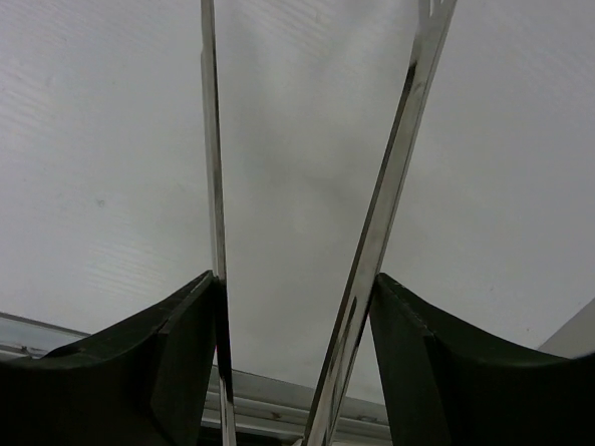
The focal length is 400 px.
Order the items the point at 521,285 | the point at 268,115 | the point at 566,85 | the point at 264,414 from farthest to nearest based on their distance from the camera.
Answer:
the point at 264,414 > the point at 521,285 > the point at 566,85 > the point at 268,115

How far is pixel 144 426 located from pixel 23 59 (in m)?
0.161

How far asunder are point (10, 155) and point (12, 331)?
0.374 ft

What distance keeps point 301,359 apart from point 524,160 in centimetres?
20.0

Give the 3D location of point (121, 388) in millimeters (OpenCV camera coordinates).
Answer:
(-31, 29, 68)

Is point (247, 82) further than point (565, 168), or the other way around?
point (565, 168)

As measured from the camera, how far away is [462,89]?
0.679ft

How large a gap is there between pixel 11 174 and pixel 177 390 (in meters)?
0.152

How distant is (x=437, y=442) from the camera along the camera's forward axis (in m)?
0.075

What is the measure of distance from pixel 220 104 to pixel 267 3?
0.049 m

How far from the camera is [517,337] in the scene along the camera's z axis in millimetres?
333

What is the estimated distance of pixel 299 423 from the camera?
340mm

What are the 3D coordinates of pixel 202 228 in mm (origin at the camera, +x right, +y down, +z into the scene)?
(-53, 3, 219)

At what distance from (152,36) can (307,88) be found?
0.239 ft

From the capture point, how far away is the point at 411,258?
0.262m

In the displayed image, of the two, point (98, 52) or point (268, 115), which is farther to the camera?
point (268, 115)

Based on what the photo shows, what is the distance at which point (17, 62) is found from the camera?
0.162 meters

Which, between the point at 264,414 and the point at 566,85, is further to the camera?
the point at 264,414

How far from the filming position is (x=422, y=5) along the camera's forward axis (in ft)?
0.594

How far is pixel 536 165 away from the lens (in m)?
0.242

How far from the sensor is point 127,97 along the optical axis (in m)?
0.177

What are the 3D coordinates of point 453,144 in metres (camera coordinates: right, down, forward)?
(0.088, -0.044, 0.223)

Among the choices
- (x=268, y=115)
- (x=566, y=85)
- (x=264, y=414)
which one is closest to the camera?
(x=268, y=115)
